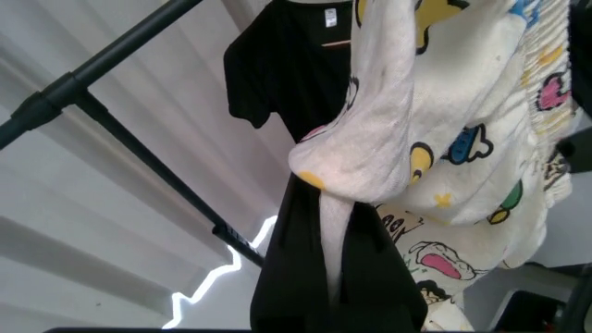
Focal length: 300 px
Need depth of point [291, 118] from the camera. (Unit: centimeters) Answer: Point [291, 118] sits about 79.4 cm away.
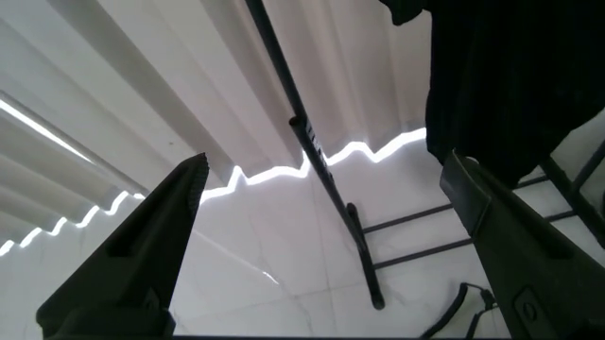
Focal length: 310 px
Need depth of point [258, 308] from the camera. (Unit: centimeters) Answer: Point [258, 308] sits about 112.2 cm away.
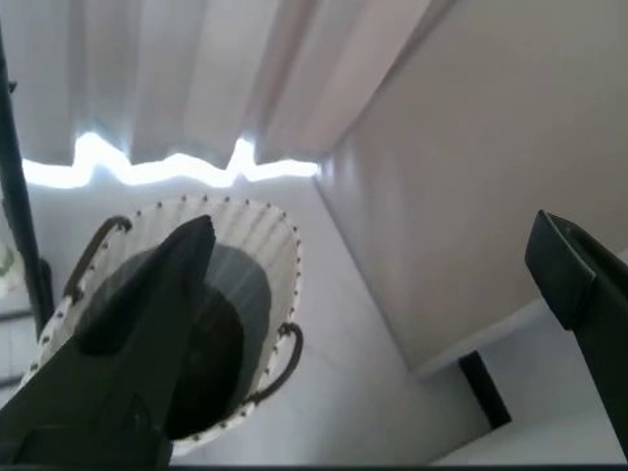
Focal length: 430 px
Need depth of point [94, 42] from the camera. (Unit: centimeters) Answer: Point [94, 42] sits about 81.0 cm away.
